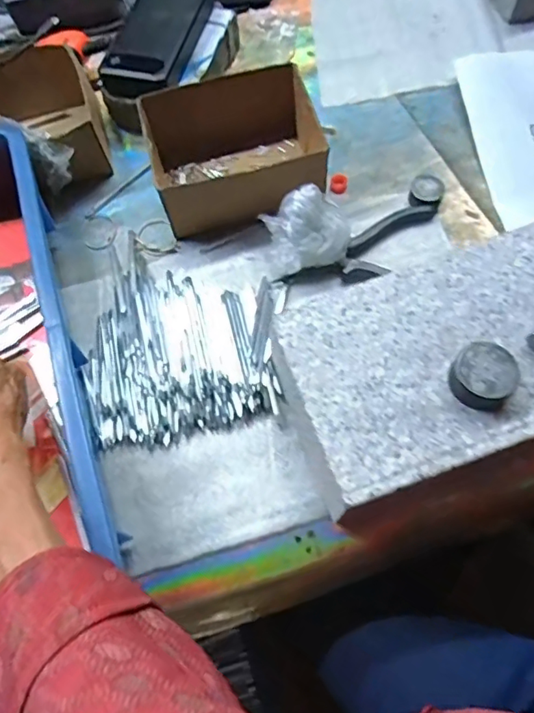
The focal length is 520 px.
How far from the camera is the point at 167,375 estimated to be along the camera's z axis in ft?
1.366

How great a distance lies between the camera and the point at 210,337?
42.3 cm

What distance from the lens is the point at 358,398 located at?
338 mm

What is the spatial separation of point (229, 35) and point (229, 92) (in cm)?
13.9

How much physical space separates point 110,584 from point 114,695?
6.0 centimetres

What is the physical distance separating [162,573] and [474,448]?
0.232 meters

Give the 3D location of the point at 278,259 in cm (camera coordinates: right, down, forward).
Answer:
(1.0, -8.5, 46.0)

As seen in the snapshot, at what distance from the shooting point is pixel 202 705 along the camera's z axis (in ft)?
0.673

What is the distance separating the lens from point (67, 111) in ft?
1.932

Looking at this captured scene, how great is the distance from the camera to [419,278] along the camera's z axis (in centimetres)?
37.1

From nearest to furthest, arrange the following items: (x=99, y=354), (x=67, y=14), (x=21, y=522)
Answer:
1. (x=21, y=522)
2. (x=99, y=354)
3. (x=67, y=14)

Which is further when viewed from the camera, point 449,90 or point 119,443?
point 449,90

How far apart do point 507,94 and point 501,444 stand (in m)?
0.384

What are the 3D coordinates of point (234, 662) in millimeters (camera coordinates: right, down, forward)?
(-34, 318, 543)

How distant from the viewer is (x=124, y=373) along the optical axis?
1.395ft

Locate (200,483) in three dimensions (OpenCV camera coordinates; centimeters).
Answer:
(-5.1, 9.6, 39.7)

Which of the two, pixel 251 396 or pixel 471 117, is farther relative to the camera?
pixel 471 117

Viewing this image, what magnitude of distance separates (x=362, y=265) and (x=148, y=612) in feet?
1.055

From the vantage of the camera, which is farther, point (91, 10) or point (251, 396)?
point (91, 10)

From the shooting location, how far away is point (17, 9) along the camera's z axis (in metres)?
0.641

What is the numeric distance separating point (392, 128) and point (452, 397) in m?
0.332

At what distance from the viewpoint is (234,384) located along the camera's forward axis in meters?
0.408

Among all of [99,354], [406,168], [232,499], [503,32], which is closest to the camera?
[232,499]
